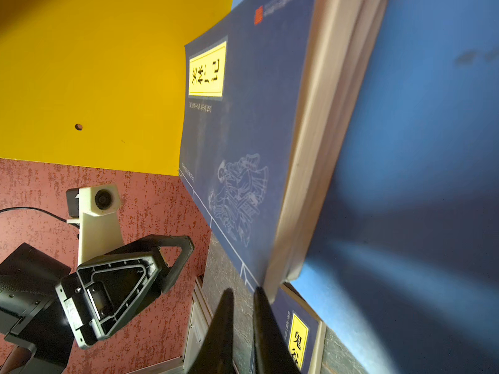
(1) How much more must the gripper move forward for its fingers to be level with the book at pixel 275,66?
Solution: approx. 3.7 centimeters
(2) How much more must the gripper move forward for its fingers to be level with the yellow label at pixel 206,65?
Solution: approx. 12.4 centimeters
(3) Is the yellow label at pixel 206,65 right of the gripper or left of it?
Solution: left
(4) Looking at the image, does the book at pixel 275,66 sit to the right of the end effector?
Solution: yes
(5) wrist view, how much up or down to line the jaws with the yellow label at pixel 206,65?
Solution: up by 9.0 centimeters
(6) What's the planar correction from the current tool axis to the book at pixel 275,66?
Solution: right by 1.7 centimeters and up by 8.8 centimeters
